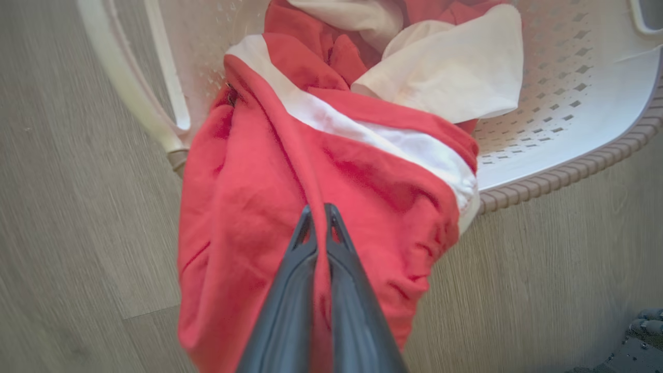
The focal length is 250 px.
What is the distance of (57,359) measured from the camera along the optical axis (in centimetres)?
25.9

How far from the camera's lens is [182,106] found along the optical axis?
12.1 cm

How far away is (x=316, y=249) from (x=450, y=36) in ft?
0.589

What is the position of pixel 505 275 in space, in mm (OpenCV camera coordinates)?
(214, 118, 303)

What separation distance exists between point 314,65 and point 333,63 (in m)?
0.045

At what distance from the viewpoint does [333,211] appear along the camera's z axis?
0.094m

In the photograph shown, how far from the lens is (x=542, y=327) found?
318 millimetres

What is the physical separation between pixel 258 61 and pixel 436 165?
0.132m

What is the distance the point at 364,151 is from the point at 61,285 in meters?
0.351

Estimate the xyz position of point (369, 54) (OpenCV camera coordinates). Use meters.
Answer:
(0.034, -0.106, 0.216)

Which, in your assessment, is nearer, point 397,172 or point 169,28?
point 397,172

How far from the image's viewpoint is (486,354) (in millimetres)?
311

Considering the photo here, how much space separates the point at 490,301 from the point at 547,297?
85mm

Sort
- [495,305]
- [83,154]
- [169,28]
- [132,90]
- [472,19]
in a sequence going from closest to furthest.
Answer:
[132,90] → [169,28] → [472,19] → [83,154] → [495,305]

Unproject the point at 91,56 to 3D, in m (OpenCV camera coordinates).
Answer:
(-0.231, -0.119, 0.236)

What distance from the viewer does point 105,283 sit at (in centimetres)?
25.5

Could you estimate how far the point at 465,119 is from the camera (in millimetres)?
183

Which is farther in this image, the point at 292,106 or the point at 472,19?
the point at 472,19

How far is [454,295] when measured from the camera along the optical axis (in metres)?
0.297

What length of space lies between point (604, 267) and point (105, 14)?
0.540m

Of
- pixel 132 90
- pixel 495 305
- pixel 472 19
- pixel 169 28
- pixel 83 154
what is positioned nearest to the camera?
pixel 132 90

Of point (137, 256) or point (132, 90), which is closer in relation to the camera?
point (132, 90)

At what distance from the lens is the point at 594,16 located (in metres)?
0.161
